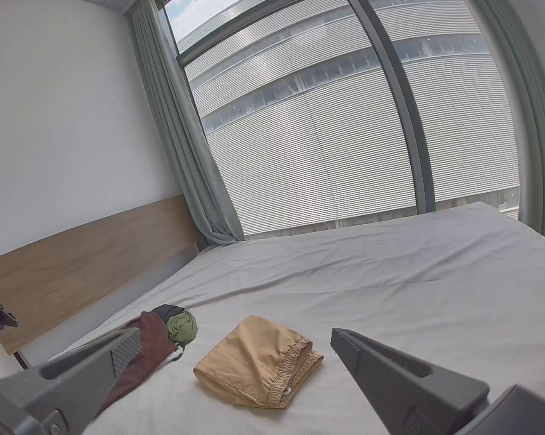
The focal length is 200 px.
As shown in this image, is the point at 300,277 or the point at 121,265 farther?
the point at 121,265

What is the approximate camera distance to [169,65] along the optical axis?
1243mm

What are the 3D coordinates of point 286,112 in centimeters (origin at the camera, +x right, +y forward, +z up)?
(10.9, 131.7, 71.2)

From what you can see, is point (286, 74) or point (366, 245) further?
point (286, 74)

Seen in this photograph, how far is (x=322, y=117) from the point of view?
49.96 inches

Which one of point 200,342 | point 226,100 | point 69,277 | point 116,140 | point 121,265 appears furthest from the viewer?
point 226,100

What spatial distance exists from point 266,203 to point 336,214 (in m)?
0.508

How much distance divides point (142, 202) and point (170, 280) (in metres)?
0.567

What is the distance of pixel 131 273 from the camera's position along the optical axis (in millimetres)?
955

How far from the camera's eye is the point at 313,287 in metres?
0.710

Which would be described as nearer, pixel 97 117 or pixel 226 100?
pixel 97 117

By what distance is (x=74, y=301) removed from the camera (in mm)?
617

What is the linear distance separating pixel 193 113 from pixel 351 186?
123.7 cm

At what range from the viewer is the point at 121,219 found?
3.236ft

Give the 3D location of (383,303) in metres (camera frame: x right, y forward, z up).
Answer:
(0.325, 0.529, -0.237)

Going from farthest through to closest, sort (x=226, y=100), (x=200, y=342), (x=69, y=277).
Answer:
(x=226, y=100)
(x=69, y=277)
(x=200, y=342)

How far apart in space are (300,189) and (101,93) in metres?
1.594

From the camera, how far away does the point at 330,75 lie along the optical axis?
1182mm

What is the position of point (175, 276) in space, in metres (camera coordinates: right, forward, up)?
(-0.582, 1.100, -0.361)

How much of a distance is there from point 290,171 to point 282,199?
0.209 m

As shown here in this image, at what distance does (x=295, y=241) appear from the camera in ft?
4.080

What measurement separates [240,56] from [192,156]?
85.2 cm

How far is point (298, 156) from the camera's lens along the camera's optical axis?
1372mm
